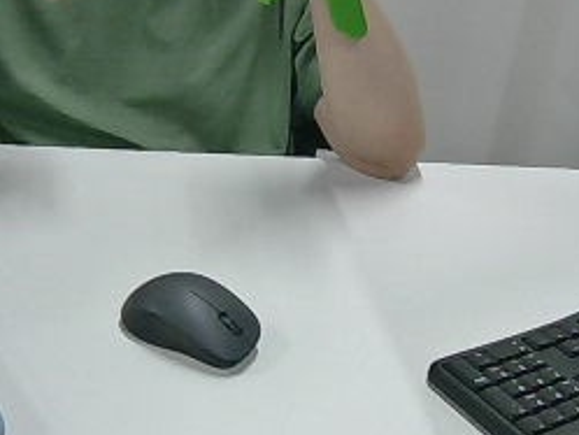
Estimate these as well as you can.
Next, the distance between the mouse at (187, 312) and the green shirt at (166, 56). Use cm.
Approximately 41cm.
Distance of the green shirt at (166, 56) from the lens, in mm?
Approximately 1096mm.
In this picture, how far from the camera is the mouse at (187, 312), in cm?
Approximately 78cm.
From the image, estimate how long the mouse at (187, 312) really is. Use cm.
Approximately 10cm.
